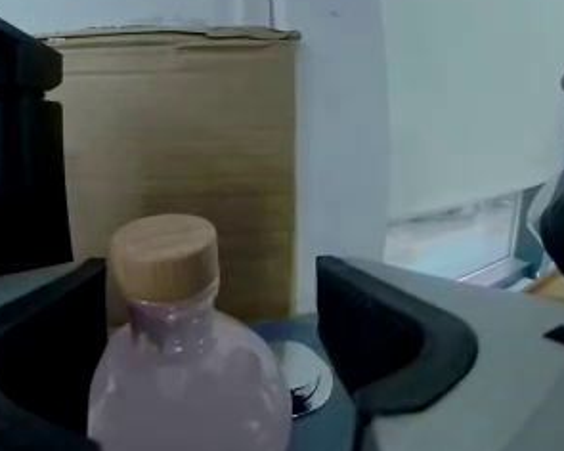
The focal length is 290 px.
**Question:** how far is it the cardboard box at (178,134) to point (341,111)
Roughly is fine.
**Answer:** 126 mm

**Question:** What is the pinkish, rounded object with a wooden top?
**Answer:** A bottle with a wooden cap

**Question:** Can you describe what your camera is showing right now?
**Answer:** A rounded bottle with a wooden cap sits between my open gripper fingers, with brown cardboard and a pale wall behind it and a window partly covered by a blind on the right.

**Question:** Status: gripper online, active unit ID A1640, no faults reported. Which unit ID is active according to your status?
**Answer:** A1640

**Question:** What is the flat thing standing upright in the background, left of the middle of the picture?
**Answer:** It is a piece of brown cardboard.

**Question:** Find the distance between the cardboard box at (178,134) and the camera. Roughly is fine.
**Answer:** 174 mm

